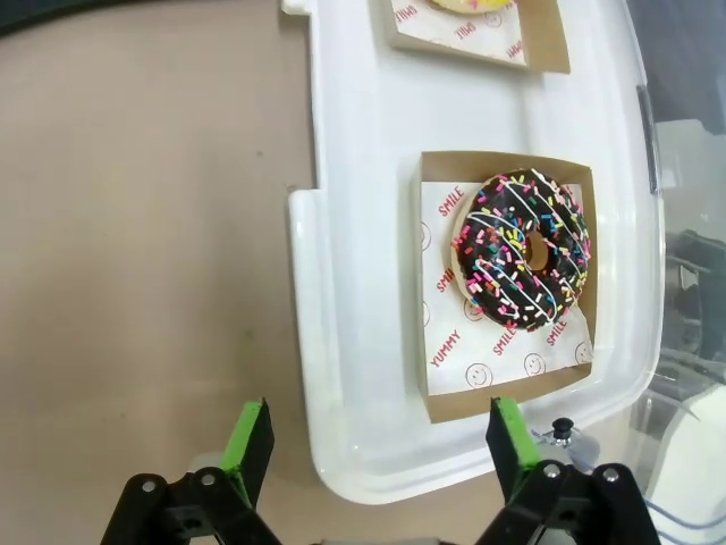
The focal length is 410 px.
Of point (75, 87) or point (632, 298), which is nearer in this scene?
point (75, 87)

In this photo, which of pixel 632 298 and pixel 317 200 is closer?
pixel 317 200

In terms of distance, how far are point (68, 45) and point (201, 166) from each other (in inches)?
4.90

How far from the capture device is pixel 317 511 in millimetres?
228

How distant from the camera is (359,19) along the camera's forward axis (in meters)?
0.192

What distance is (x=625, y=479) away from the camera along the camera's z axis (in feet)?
0.255

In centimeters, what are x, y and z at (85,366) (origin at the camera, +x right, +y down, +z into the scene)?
(-15.5, 4.6, 19.8)

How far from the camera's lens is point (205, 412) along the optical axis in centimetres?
21.1

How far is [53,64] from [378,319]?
247 mm

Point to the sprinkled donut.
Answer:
(522,246)

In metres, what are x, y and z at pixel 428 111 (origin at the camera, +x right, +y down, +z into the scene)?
(0.039, -0.096, 0.213)

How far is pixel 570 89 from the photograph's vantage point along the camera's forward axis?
228 millimetres

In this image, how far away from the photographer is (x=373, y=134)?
0.672ft

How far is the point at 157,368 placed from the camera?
0.205 metres

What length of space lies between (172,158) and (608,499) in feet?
0.748

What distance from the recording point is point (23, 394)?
7.57 inches

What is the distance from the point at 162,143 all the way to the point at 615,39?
1.066 feet
